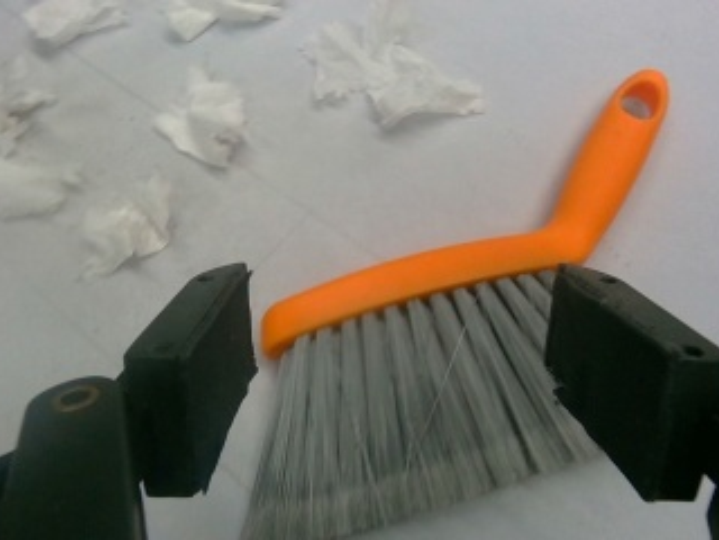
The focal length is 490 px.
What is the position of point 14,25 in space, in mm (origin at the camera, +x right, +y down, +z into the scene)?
(-183, -130, 256)

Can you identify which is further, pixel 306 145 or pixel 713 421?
pixel 306 145

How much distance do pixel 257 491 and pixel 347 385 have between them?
0.136 ft

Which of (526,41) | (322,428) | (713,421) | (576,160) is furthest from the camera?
(526,41)

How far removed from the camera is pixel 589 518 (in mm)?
148

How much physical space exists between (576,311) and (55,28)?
11.27 inches

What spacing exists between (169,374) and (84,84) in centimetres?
22.5

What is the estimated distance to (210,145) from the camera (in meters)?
0.204

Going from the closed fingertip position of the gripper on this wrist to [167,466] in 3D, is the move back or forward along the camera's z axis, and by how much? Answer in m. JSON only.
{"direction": "back", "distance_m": 0.044}

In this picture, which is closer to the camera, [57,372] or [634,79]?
[57,372]

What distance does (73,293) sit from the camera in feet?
0.606

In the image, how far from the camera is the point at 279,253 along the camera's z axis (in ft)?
0.628

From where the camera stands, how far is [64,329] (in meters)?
0.178

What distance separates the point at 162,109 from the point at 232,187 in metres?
0.059

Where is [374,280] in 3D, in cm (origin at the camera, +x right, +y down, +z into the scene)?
(0.5, 0.3, 16.5)

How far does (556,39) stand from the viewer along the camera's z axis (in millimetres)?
243

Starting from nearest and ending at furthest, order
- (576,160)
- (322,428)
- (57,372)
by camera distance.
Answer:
(322,428), (57,372), (576,160)

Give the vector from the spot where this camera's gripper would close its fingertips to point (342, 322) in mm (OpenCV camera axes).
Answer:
(-14, 11, 50)

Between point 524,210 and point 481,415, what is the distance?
0.294 feet

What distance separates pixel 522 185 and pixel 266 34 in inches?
5.86

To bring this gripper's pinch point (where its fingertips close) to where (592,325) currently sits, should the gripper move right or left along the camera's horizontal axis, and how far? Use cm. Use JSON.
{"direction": "right", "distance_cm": 3.2}

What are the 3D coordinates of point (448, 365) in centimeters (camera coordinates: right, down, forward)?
(2.8, 3.0, 15.5)

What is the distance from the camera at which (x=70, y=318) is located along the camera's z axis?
0.592 feet

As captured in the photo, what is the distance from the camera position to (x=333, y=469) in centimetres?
14.3

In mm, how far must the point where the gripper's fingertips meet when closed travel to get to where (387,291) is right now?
51

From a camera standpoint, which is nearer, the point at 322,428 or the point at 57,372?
the point at 322,428

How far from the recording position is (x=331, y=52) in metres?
0.232
